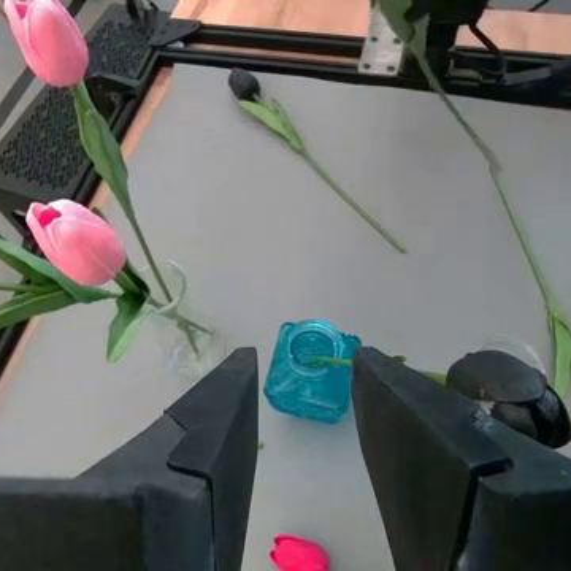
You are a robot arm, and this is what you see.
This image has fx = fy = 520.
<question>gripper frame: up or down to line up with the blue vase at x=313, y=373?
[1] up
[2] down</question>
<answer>2</answer>
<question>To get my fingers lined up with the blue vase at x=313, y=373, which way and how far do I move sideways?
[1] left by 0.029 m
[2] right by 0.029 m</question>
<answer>2</answer>
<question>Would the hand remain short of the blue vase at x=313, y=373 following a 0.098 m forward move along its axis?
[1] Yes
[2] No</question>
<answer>1</answer>
